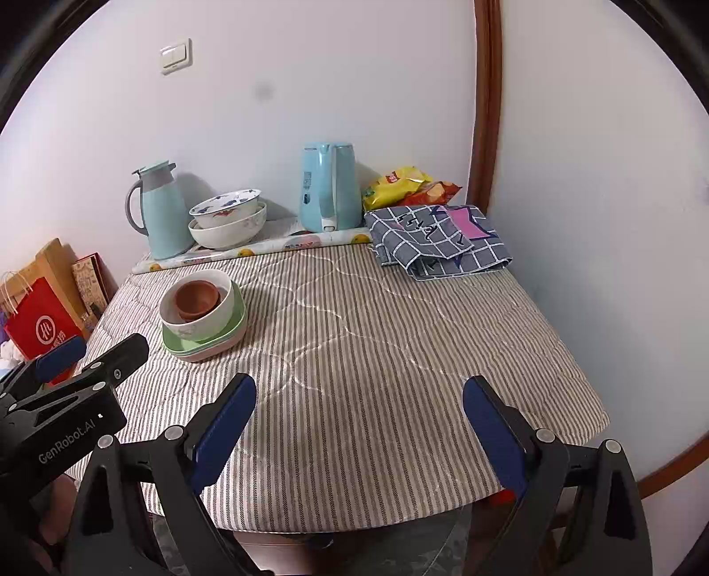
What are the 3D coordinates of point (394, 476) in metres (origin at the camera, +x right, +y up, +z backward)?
(0.035, -0.179, -0.236)

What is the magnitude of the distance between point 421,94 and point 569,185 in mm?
434

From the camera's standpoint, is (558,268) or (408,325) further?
(558,268)

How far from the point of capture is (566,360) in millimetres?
330

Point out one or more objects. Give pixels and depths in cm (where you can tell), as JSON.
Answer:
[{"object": "striped quilted cloth", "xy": [376, 332], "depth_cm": 39.0}, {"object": "blue kettle", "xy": [328, 190], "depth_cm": 48.5}, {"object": "teal thermos", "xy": [157, 210], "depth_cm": 48.7}, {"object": "larger white bowl", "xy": [228, 230], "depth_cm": 50.8}, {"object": "red paper bag", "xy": [37, 328]}, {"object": "folded checked cloth", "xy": [438, 239], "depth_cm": 52.2}]

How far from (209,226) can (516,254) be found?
29.49 inches

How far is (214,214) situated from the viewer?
19.44 inches

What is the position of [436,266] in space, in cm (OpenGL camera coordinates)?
(14.2, 6.5, -49.3)

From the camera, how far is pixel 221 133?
529 millimetres

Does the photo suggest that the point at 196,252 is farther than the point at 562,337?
Yes

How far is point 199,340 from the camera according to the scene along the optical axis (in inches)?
13.09

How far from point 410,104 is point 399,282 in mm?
491

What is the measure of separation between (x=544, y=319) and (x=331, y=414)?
1.272ft

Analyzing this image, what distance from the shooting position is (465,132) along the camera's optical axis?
62.6 cm

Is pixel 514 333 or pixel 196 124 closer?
pixel 514 333

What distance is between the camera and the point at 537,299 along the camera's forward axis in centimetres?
56.3

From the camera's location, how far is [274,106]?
1.700 ft

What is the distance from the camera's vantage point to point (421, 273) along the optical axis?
481 millimetres
